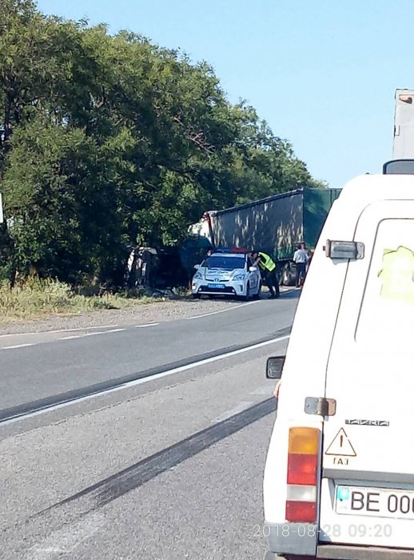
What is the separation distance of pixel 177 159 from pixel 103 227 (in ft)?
18.1

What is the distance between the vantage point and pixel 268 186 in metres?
67.8

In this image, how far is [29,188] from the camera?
27.3m

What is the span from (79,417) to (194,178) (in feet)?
99.2

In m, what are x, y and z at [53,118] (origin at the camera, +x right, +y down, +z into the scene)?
(-4.69, -4.94, 29.22)

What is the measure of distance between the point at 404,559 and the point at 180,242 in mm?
31758

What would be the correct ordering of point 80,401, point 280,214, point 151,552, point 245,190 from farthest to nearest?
point 245,190, point 280,214, point 80,401, point 151,552

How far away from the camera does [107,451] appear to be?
8.34 metres

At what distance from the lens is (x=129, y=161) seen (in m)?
31.6

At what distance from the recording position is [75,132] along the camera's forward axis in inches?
1105

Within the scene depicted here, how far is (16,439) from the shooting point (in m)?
8.87

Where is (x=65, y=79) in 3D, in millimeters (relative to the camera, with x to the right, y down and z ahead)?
(-4217, -5985, 28500)

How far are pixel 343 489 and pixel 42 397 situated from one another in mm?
8037

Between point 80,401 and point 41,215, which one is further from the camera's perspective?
point 41,215

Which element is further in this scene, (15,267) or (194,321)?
(15,267)

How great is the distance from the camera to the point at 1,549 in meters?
5.69

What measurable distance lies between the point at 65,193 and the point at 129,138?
299cm

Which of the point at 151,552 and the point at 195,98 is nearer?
the point at 151,552

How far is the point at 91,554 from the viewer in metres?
5.58

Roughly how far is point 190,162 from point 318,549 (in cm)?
3535

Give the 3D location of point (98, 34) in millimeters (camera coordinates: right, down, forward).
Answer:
(-3607, -8159, 31750)

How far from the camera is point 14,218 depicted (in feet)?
93.8

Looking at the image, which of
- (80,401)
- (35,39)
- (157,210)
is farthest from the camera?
(157,210)
